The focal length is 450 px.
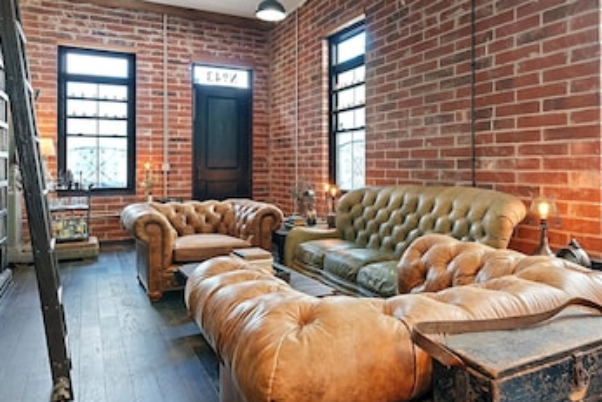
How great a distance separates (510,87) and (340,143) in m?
2.55

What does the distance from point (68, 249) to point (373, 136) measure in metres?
3.62

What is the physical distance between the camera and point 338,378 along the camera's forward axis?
92 cm

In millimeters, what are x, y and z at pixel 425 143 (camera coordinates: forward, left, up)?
(3792, -1073, 503)

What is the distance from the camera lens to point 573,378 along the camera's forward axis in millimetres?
909

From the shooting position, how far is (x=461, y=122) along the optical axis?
3.39 m

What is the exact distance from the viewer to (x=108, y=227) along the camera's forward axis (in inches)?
248

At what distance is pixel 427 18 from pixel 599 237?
2.21 metres

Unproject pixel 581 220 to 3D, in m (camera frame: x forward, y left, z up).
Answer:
(2.56, -1.65, -0.11)

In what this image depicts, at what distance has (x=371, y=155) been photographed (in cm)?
452

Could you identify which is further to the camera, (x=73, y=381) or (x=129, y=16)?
(x=129, y=16)

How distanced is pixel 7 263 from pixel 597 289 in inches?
206

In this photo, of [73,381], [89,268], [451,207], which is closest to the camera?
[73,381]

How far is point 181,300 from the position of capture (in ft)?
12.4

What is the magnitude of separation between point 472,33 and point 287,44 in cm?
352

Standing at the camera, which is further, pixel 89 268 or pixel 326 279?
pixel 89 268

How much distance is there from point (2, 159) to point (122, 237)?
2.41 m

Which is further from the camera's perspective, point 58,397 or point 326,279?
point 326,279

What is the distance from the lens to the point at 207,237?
13.8ft

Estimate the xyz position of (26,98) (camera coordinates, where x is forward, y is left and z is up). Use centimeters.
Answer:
(200, 118, 45)

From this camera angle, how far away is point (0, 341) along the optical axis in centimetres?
290

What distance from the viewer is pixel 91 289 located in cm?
407

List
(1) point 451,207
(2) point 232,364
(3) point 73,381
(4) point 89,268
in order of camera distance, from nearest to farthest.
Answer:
(2) point 232,364 → (3) point 73,381 → (1) point 451,207 → (4) point 89,268
